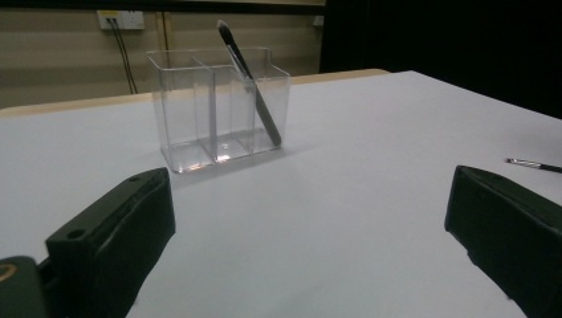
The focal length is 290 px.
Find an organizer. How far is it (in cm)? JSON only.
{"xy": [199, 113], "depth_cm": 25.7}
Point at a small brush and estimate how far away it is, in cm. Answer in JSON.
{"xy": [534, 163], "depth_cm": 35.1}
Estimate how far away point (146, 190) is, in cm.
7.4
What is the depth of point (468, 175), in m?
0.08
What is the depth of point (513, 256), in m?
0.06
